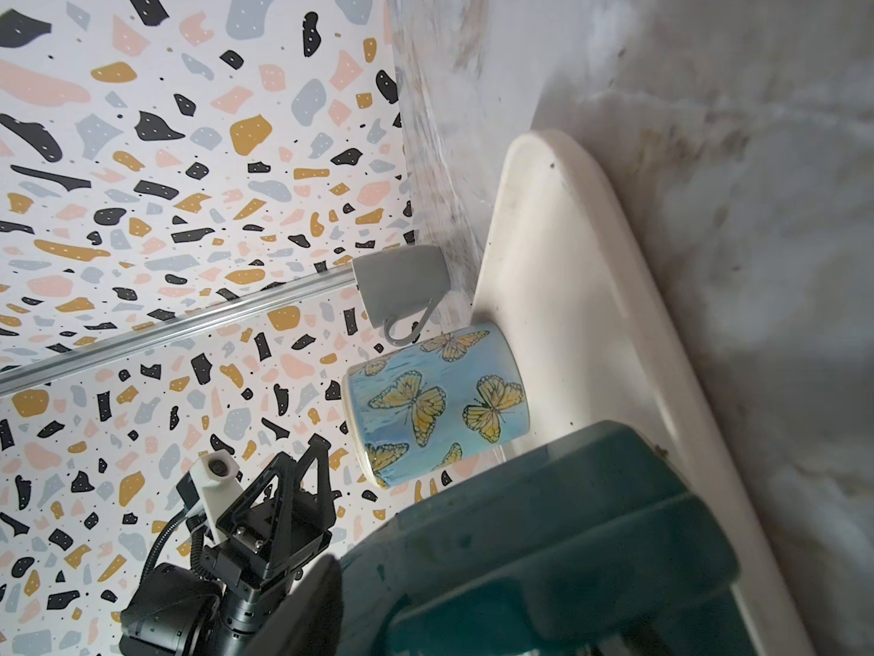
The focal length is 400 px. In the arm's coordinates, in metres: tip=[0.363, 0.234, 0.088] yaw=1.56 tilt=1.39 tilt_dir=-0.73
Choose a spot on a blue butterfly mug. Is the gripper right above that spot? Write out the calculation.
Blue butterfly mug: pixel (434, 400)
Spot straight below the gripper: (450, 574)
Gap right in the picture: about -0.061 m
Gap up in the picture: about -0.149 m (as if seen from straight overhead; perspective puts the point's pixel above the landing spot)
Picture right, in the arm's axes = (cos(yaw), sin(yaw)) = (cos(1.56), sin(1.56)) = (0.011, 1.000)
Picture up, in the arm's axes = (-sin(yaw), cos(yaw)) = (-1.000, 0.011)
Move = gap right * picture right + gap up * picture up = -0.061 * (0.011, 1.000) + (-0.149) * (-1.000, 0.011) = (0.148, -0.063) m
New position = tip + move = (0.363, 0.234) + (0.148, -0.063) = (0.511, 0.171) m
Length of the move = sqrt(0.148^2 + (-0.063)^2) = 0.161 m
Lined up (within 0.02 m)? 0.161 >= 0.02, so no
